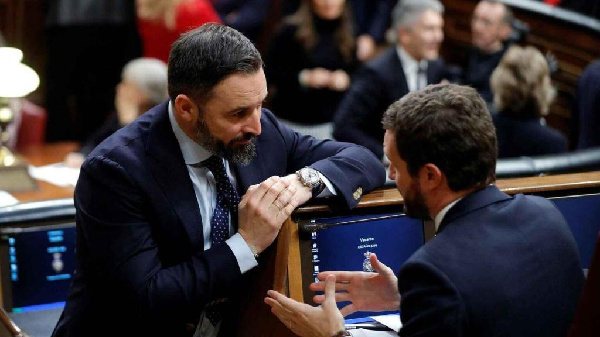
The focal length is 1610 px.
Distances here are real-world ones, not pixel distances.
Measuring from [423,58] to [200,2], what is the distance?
1.59 m

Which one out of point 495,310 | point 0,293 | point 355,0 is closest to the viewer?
point 495,310

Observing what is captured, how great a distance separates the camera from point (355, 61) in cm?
1053

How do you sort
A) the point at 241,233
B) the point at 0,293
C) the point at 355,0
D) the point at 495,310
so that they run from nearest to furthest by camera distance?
the point at 495,310
the point at 241,233
the point at 0,293
the point at 355,0

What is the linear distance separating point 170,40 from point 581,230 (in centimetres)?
614

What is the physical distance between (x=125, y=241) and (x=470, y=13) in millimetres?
9745

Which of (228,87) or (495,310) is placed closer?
(495,310)

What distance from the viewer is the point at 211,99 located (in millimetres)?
3889

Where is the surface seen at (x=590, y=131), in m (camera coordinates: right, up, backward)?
(1.58, 0.20, -8.76)

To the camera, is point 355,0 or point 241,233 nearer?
point 241,233

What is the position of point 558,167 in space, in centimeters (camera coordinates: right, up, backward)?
(102, 1, -634)

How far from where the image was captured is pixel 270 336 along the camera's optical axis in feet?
13.0

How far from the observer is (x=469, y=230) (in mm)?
3324

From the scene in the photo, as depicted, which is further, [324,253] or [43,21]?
[43,21]

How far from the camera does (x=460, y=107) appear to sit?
3.40 meters

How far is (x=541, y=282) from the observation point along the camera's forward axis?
3.32 meters

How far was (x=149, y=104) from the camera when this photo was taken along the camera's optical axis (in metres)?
8.54

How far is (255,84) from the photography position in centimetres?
391

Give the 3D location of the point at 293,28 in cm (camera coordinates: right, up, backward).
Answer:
(-4, 89, -1023)

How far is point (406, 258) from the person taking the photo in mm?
4191

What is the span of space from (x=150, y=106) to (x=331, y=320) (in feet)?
16.6

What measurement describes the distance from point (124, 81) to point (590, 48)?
4.45 m

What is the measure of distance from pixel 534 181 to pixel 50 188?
3645 mm
